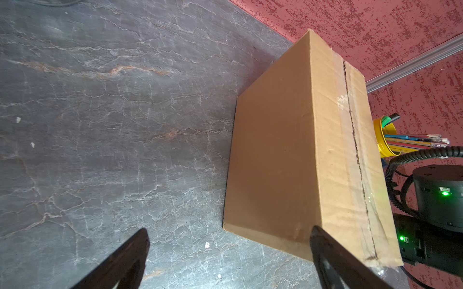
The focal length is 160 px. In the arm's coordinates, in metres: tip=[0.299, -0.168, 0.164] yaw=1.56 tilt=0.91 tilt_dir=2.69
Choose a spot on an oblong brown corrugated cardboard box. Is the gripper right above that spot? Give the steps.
Oblong brown corrugated cardboard box: pixel (275, 162)
Where the gripper would land: (173, 217)
Offset right in the picture ≈ 0.082 m
Offset up in the picture ≈ 0.057 m
Picture right, in the arm's axes = (cos(yaw), sin(yaw)) = (cos(1.56), sin(1.56)) = (0.011, 1.000)
Picture up, in the arm's axes = (-sin(yaw), cos(yaw)) = (-1.000, 0.011)
Move = offset right × picture right + offset up × picture up = 0.082 × (0.011, 1.000) + 0.057 × (-1.000, 0.011) = (-0.056, 0.083) m
Target = tip + move = (0.299, -0.168) + (-0.056, 0.083) = (0.243, -0.085) m
Distance to move = √((-0.056)² + 0.083²) = 0.100 m
Lined up (within 0.02 m)? 0.100 ≥ 0.02, so no
